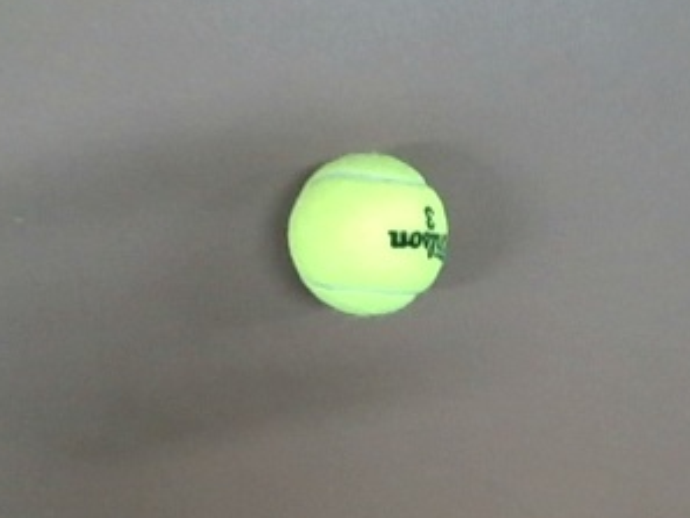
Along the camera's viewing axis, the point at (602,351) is 43.8 cm out.
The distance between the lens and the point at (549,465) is 45.3 cm.
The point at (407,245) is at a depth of 36.5 cm.
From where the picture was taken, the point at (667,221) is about 42.2 cm away.
